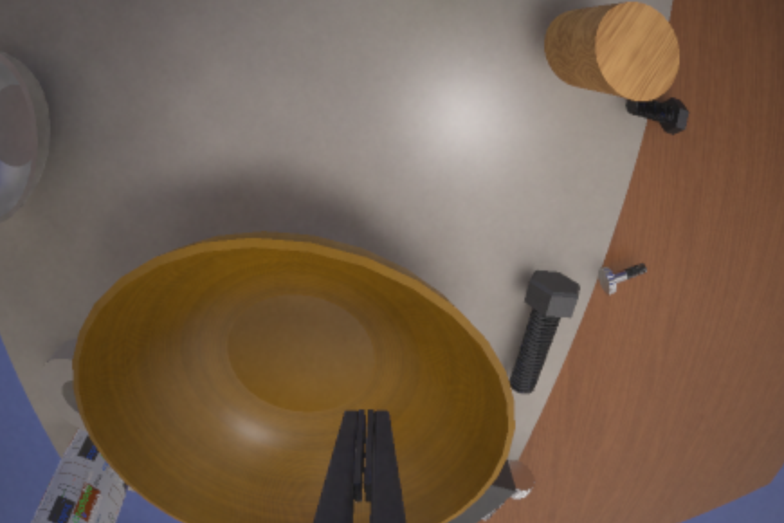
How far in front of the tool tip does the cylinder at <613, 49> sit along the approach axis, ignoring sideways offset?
around 0.029 m
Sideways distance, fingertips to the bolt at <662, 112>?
0.130 m to the right
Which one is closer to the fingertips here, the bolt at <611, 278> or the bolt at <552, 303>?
the bolt at <552, 303>
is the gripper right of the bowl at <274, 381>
yes
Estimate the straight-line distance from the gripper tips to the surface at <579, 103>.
around 0.161 m
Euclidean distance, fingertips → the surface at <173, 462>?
around 0.137 m
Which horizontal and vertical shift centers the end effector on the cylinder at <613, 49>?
0.083 m to the right / 0.128 m up
